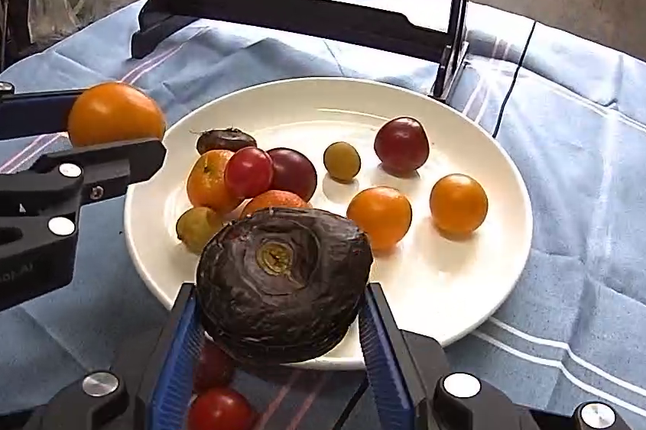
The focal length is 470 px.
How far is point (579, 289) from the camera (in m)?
0.245
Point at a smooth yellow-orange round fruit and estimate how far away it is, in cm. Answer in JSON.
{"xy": [108, 114], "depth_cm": 16.7}
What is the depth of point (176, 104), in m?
0.421
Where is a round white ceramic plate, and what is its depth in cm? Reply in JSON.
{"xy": [443, 286], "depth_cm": 25.5}
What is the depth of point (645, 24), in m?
0.775
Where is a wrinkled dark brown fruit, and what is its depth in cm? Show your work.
Location: (281, 279)
Edge pixels: (196, 285), (365, 285)
Apparent size = 365 - 196 = 169 px
Actual size: about 4.3 cm
Distance = focal length * actual size / apparent size = 470 * 4.3 / 169 = 12.0 cm
